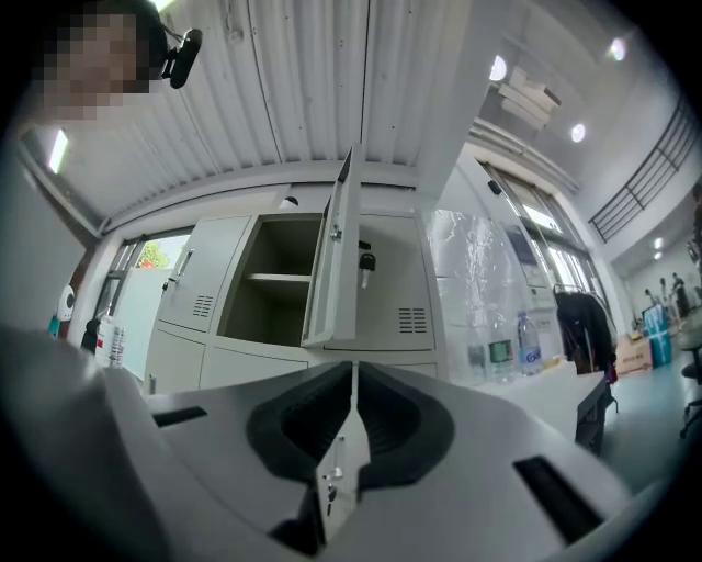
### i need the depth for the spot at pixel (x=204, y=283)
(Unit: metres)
0.414 metres

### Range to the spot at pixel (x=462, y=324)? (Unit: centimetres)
40.2 centimetres

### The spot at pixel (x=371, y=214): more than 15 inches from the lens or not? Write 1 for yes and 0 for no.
1

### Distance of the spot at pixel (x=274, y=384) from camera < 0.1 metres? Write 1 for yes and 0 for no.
1

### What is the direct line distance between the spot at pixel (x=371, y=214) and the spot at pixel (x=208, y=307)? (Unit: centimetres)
58.1 centimetres

